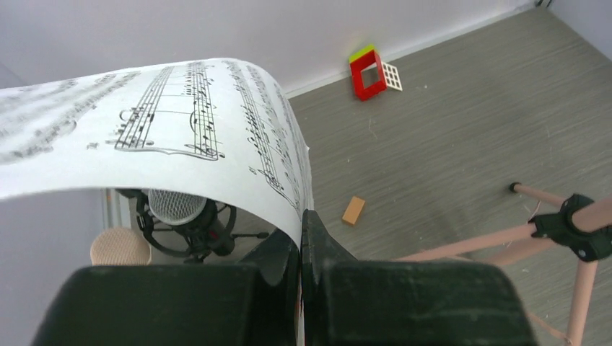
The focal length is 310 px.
Depth to the orange block near (353,210), please. A rough figure will do. 58 centimeters
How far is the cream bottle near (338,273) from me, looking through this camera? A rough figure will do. I don't see the cream bottle anywhere in the frame.
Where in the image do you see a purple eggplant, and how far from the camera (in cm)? No purple eggplant in view, so I can't say.
If you measured from the camera, would pixel (518,329) or pixel (252,238) be closer? Pixel (518,329)
Locate the red frame block and estimate the distance from the camera (cm). (368,72), 75 centimeters
